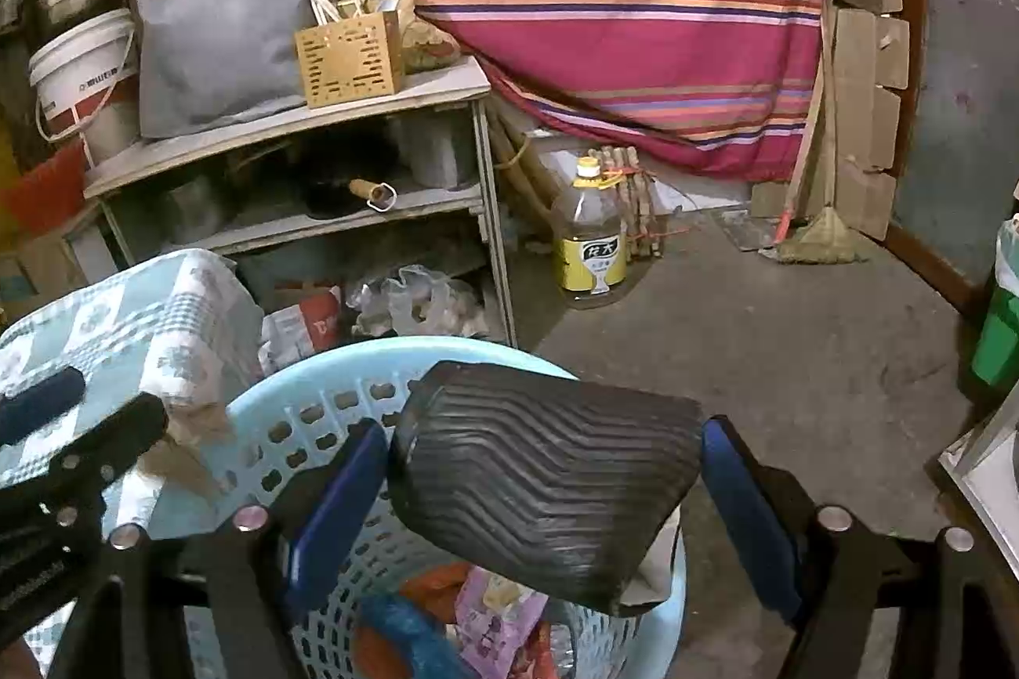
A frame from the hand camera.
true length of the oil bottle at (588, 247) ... 341 millimeters.
